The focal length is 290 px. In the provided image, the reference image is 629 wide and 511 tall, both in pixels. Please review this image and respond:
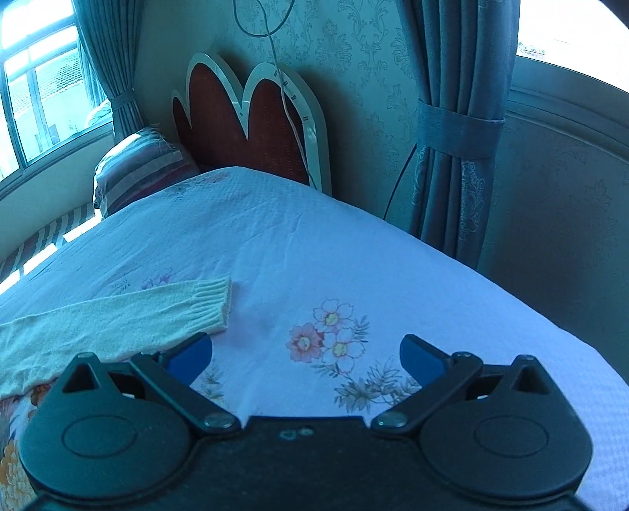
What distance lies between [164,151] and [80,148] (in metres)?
0.892

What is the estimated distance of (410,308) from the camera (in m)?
0.240

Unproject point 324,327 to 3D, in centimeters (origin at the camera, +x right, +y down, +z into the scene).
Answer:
(1.5, 5.1, 23.7)

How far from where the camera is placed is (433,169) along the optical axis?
1.313 feet

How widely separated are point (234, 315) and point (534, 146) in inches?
21.60

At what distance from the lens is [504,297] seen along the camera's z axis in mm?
237

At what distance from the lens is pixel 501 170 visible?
442mm

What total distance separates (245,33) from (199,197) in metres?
0.794

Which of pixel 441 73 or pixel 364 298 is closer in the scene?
pixel 364 298

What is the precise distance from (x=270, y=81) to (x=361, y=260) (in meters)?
0.699

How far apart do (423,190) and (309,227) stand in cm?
21.7

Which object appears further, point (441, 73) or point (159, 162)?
point (159, 162)

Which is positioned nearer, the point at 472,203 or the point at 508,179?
the point at 472,203

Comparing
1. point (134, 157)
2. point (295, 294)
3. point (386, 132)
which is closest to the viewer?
point (295, 294)

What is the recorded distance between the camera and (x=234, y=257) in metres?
0.323

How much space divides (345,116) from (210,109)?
2.523 ft

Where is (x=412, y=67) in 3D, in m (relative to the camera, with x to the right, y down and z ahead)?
(0.155, -0.289, 0.332)

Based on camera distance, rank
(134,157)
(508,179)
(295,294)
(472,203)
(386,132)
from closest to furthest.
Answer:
(295,294) → (472,203) → (508,179) → (386,132) → (134,157)

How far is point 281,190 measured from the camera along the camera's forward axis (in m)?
0.440

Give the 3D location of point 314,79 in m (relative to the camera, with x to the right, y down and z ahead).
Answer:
(0.021, -0.520, 0.695)

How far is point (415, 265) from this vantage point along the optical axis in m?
0.280

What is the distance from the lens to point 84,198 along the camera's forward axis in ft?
4.940

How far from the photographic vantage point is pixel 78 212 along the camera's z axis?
1429 mm
